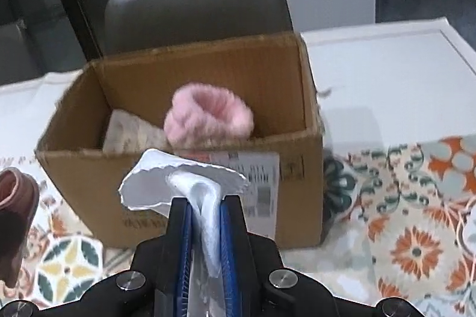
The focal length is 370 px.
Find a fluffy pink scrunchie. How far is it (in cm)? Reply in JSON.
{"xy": [206, 115], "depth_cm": 34.3}
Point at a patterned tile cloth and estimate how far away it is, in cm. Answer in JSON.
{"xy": [457, 226], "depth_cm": 29.4}
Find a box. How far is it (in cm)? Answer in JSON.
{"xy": [266, 68], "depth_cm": 37.0}
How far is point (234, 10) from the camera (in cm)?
66.6
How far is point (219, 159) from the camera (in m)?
0.256
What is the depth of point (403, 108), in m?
0.440
